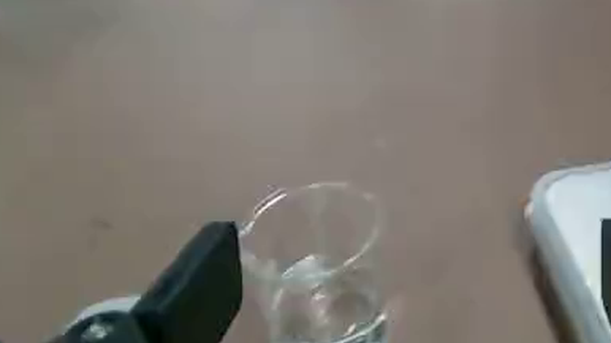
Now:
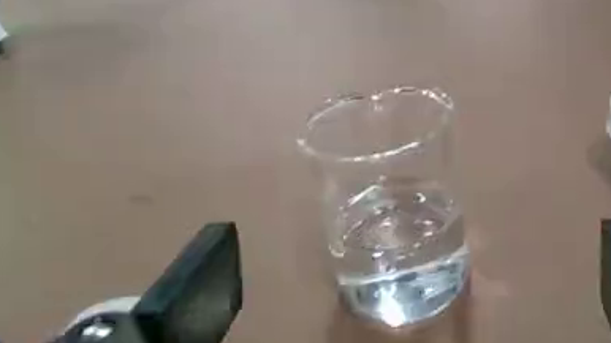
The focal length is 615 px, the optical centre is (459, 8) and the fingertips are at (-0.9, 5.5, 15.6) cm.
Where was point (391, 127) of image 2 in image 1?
[327, 222]
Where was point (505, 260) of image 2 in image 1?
[418, 335]
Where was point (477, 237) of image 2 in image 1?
[396, 308]
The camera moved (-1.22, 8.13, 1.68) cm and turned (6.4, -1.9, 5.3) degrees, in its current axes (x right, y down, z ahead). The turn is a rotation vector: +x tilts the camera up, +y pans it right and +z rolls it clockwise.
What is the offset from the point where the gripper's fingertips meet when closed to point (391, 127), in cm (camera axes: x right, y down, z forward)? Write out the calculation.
In image 1: (327, 222)
Lens distortion: small
Without the rotation = (327, 222) rotated by (-6.4, 1.9, -5.3) degrees = (367, 312)
Shift in y = 312 - 127 = 185 px
Pixels from centre = 312 - 8 = 304 px
Depth = (focal length * move down - pixels from centre * move ahead) / shift = (615 * 8.13 - 304 * 1.68) / 185 = (4999.95 - 510.72) / 185 = 4489.23 / 185 = 24.3 cm
Right of the camera = (x - centre x) * depth / focal length = (391 - 459) * 24.3 / 615 = -2.7 cm
Down from the camera = (y - centre y) * depth / focal length = (127 - 8) * 24.3 / 615 = 4.7 cm
From the fingertips = (right, down, depth) - fingertips = (-2.7, 4.7, 24.3) - (-0.9, 5.5, 15.6) = (-1.8, -0.8, 8.7) cm
Would the fingertips close on that exact spot? no
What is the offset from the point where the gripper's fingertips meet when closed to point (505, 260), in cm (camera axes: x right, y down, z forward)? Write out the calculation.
In image 1: (418, 335)
Lens distortion: small
Without the rotation = (418, 335) rotated by (-6.4, 1.9, -5.3) degrees = (472, 430)
Shift in y = 430 - 260 = 170 px
Pixels from centre = 430 - 8 = 422 px
Depth = (focal length * move down - pixels from centre * move ahead) / shift = (615 * 8.13 - 422 * 1.68) / 170 = (4999.95 - 708.96) / 170 = 4290.99 / 170 = 25.2 cm
Right of the camera = (x - centre x) * depth / focal length = (505 - 459) * 25.2 / 615 = 1.9 cm
Down from the camera = (y - centre y) * depth / focal length = (260 - 8) * 25.2 / 615 = 10.3 cm
From the fingertips = (right, down, depth) - fingertips = (1.9, 10.3, 25.2) - (-0.9, 5.5, 15.6) = (2.8, 4.8, 9.6) cm
Would the fingertips close on that exact spot? no
